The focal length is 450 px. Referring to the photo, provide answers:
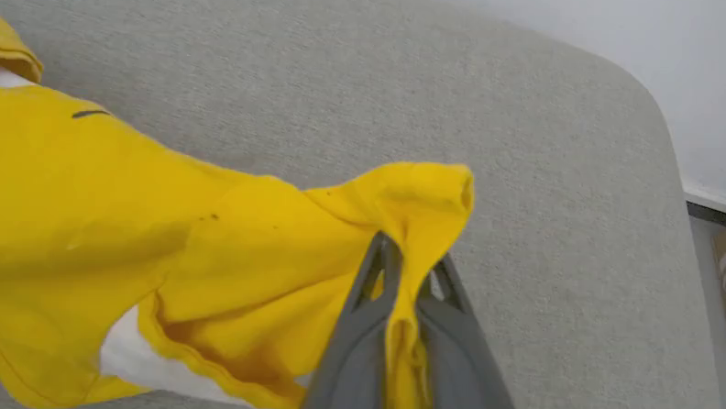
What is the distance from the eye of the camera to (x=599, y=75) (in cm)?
38.9

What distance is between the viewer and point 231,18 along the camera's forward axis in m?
0.303

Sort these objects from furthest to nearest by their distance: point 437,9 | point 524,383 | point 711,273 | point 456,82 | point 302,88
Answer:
point 711,273 > point 437,9 > point 456,82 > point 302,88 > point 524,383

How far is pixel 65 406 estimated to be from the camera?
0.644ft

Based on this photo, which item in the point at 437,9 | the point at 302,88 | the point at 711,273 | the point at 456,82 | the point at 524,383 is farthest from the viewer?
the point at 711,273

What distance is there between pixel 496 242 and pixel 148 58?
0.237 meters

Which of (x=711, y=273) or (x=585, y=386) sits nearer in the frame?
(x=585, y=386)

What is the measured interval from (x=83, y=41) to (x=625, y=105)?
1.341 ft

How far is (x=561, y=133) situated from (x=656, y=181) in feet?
0.311

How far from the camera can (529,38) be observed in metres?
0.389

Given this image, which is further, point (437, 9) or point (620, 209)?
point (437, 9)

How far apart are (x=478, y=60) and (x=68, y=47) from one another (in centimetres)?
27.3

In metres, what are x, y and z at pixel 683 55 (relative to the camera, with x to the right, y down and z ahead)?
(0.389, -0.181, 0.504)

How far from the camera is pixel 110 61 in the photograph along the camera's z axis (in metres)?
0.267

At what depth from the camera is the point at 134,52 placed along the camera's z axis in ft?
0.896

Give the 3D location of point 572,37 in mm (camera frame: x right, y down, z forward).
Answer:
(252, -202, 516)

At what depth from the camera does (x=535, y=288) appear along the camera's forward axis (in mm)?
274

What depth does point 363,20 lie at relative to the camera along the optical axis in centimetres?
33.5

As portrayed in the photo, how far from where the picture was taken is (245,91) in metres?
0.280

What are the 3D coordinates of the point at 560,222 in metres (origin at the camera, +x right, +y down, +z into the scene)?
(0.134, 0.013, 0.299)

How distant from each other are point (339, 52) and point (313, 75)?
0.031 metres

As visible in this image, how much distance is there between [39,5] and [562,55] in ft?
1.271

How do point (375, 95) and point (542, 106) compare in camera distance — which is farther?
point (542, 106)
